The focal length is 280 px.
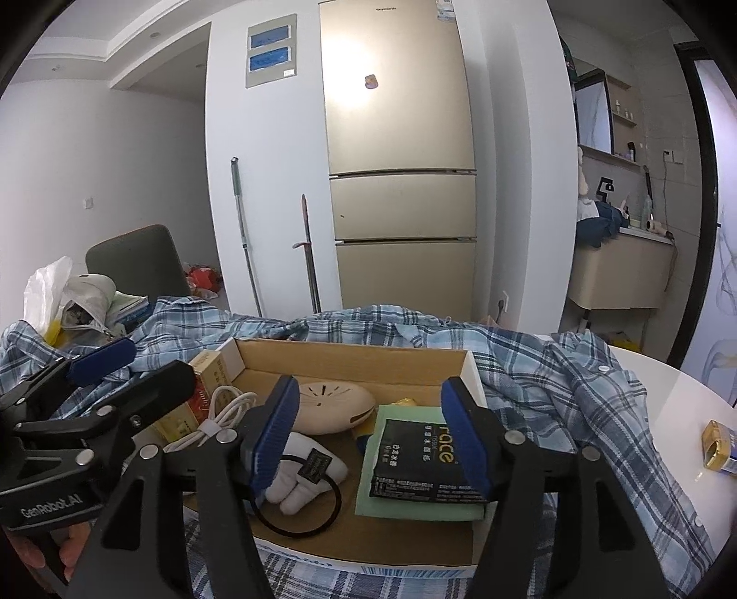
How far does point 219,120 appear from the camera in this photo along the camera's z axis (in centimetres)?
128.6

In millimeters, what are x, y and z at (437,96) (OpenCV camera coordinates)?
(242, -730, 756)

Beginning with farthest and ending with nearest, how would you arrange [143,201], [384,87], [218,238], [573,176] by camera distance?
[143,201] → [218,238] → [573,176] → [384,87]

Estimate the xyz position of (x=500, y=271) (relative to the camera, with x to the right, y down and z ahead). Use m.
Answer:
(0.702, -0.193, 1.362)

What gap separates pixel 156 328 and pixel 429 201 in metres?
0.89

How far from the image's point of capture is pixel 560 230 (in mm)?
947

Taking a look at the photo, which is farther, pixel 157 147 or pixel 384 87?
pixel 157 147

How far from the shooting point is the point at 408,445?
0.13 m

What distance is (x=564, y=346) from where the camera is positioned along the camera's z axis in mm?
284

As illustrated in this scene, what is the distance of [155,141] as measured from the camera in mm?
1926

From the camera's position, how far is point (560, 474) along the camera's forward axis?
2.25 inches

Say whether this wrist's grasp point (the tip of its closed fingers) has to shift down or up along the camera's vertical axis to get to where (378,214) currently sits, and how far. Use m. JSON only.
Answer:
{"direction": "up", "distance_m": 0.366}

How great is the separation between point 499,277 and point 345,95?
45.24 inches

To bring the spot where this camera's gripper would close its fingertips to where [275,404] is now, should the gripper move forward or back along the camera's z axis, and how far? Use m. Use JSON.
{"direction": "back", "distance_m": 0.040}

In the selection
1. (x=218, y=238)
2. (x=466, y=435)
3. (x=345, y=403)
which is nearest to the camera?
(x=466, y=435)

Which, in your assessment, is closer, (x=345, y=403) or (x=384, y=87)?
(x=345, y=403)

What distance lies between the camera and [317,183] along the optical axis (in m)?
1.42

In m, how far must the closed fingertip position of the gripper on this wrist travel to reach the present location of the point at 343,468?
0.07

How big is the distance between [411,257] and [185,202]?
9.237 feet

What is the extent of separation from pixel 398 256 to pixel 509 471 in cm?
98.9

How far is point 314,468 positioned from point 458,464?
8.3 cm

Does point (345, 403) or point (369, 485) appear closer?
point (369, 485)

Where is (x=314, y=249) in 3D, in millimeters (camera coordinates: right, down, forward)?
(-299, -333, 1572)

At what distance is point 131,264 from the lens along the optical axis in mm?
635

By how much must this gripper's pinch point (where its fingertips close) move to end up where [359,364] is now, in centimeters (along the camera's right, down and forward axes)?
(-0.9, 1.5, 12.9)

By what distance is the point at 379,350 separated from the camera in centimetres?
25.1

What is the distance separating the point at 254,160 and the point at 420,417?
5.472 feet
